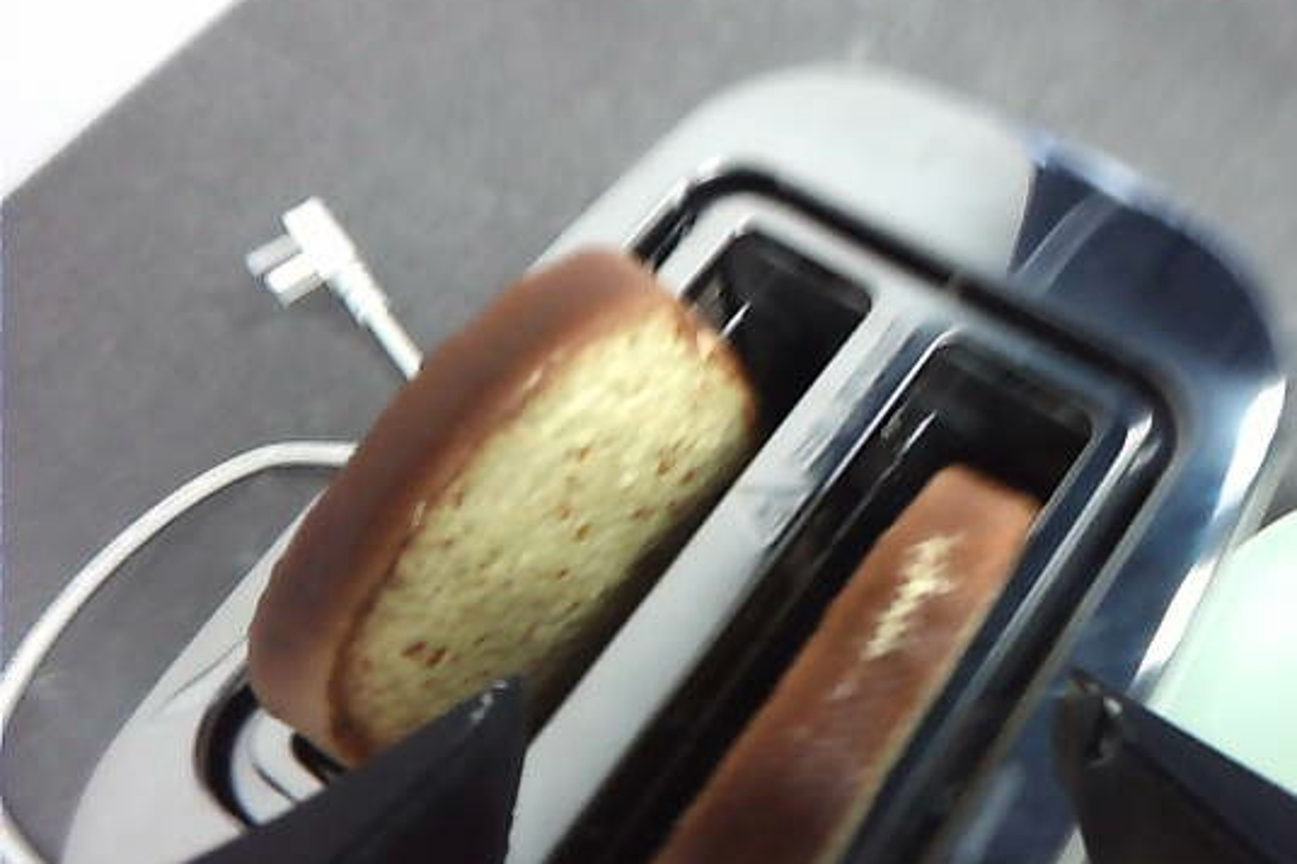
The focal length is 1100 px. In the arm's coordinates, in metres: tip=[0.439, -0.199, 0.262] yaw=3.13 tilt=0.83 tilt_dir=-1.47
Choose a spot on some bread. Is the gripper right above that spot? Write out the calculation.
Bread: pixel (504, 509)
Where the gripper would land: (826, 782)
Error right in the image ≈ -0.057 m
Error up in the image ≈ 0.050 m
Image right, in the arm's axes = (cos(yaw), sin(yaw)) = (cos(3.13), sin(3.13)) = (-1.000, 0.012)
Image up, in the arm's axes = (-sin(yaw), cos(yaw)) = (-0.012, -1.000)
Move = error right × image right + error up × image up = -0.057 × (-1.000, 0.012) + 0.050 × (-0.012, -1.000) = (0.056, -0.051) m
New position = tip + move = (0.439, -0.199) + (0.056, -0.051) = (0.495, -0.250) m
Length of the move = √(0.056² + (-0.051)²) = 0.076 m
Lined up (within 0.02 m)? 0.076 ≥ 0.02, so no
